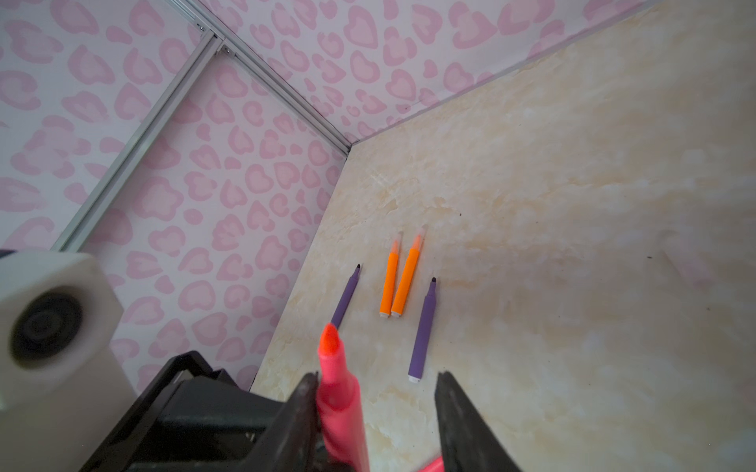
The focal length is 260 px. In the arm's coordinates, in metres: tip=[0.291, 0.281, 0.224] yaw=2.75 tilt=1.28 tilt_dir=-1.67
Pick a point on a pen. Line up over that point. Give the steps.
Pen: pixel (338, 384)
Going straight down, the gripper lands at: (372, 387)
Gap right in the image ≈ 0.003 m
Gap up in the image ≈ -0.002 m
Image right, in the arm's axes = (cos(yaw), sin(yaw)) = (cos(2.75), sin(2.75)) = (-0.924, 0.382)
Image up, in the arm's axes = (-sin(yaw), cos(yaw)) = (-0.382, -0.924)
Move = gap right * image right + gap up * image up = 0.003 * (-0.924, 0.382) + (-0.002) * (-0.382, -0.924) = (-0.002, 0.003) m
Target = tip + move = (0.291, 0.281) + (-0.002, 0.003) = (0.289, 0.284) m
Distance to move = sqrt((-0.002)^2 + 0.003^2) = 0.004 m
Already lined up (within 0.02 m)? 0.004 < 0.02, so yes
